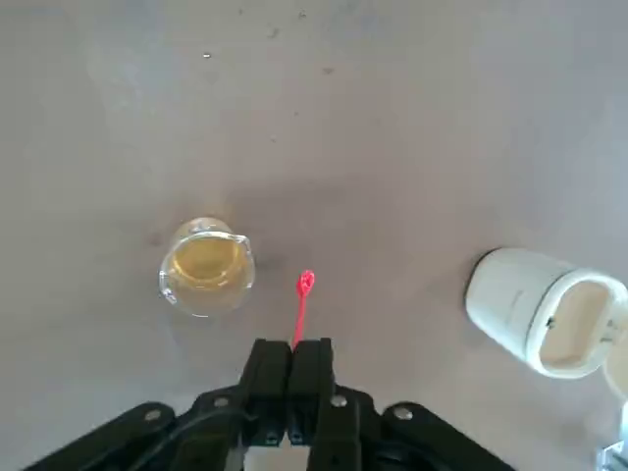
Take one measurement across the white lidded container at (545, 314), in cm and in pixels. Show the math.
True size ≈ 12.9 cm
Edge pixels: (533, 369), (566, 263)
Size in pixels = sqrt((566 - 533)^2 + (369 - 263)^2) = 111 px
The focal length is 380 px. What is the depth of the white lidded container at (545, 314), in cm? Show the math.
Distance from the camera = focal length * true size / size in pixels = 380 * 12.9 / 111 = 44.2 cm
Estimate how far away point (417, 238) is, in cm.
49.3
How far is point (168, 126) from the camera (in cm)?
37.2
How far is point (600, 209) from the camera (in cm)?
57.9
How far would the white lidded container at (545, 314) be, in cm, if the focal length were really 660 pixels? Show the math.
Distance from the camera = focal length * true size / size in pixels = 660 * 12.9 / 111 = 76.7 cm
